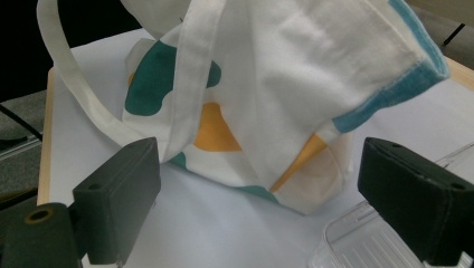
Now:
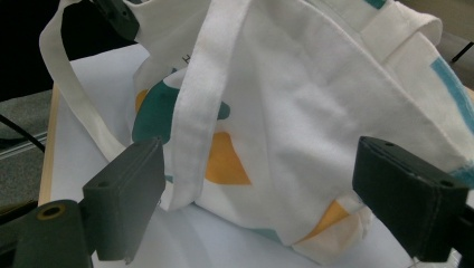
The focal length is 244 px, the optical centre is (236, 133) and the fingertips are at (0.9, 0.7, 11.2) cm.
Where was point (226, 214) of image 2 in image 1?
[216, 177]
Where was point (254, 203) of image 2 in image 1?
[242, 165]
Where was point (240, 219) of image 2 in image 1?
[229, 179]
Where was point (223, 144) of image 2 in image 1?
[212, 115]
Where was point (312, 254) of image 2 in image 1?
[296, 203]
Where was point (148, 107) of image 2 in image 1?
[141, 72]
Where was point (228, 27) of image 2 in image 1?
out of view
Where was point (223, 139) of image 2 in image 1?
[212, 110]
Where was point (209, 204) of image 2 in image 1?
[201, 169]
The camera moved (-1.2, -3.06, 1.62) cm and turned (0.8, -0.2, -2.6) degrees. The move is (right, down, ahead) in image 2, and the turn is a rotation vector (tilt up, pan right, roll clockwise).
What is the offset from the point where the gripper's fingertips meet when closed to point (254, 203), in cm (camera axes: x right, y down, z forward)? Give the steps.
Match in image 1: (242, 165)
Lens distortion: small
Corrected for the turn = (242, 165) rotated by (-0.8, 0.2, 2.6) degrees = (241, 169)
Shift in y = 169 - 203 = -34 px
Pixels from centre = 169 - 133 = 36 px
Depth = (focal length * move down - pixels from centre * move ahead) / shift = (244 * (-3.06) - 36 * 1.62) / (-34) = (-746.64 - 58.32) / (-34) = -804.96 / (-34) = 23.7 cm
Right of the camera = (x - centre x) * depth / focal length = (254 - 236) * 23.7 / 244 = 1.7 cm
Down from the camera = (y - centre y) * depth / focal length = (203 - 133) * 23.7 / 244 = 6.8 cm
Offset = (right, down, depth) - fingertips = (1.7, 6.8, 23.7) - (0.9, 0.7, 11.2) = (0.8, 6.1, 12.5) cm
Between the fingers? no
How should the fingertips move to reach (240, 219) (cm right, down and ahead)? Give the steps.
Match in image 1: (229, 179)
Lens distortion: small
Corrected for the turn = (229, 179) rotated by (-0.8, 0.2, 2.6) degrees = (228, 182)
Shift in y = 182 - 219 = -37 px
Pixels from centre = 182 - 133 = 49 px
Depth = (focal length * move down - pixels from centre * move ahead) / shift = (244 * (-3.06) - 49 * 1.62) / (-37) = (-746.64 - 79.38) / (-37) = -826.02 / (-37) = 22.3 cm
Right of the camera = (x - centre x) * depth / focal length = (240 - 236) * 22.3 / 244 = 0.4 cm
Down from the camera = (y - centre y) * depth / focal length = (219 - 133) * 22.3 / 244 = 7.9 cm
Offset = (right, down, depth) - fingertips = (0.4, 7.9, 22.3) - (0.9, 0.7, 11.2) = (-0.5, 7.2, 11.1) cm
Between the fingers? no
